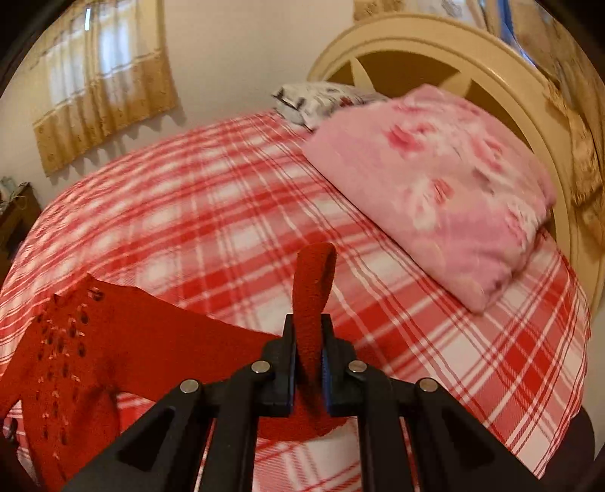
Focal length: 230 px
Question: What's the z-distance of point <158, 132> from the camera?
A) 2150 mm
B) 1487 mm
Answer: B

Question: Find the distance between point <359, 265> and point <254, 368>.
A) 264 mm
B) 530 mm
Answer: A

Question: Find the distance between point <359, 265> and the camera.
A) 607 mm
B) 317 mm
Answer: B

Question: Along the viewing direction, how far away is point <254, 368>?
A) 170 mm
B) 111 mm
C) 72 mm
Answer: C

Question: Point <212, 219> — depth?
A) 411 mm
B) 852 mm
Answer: A

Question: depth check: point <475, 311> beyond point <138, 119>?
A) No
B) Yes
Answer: A

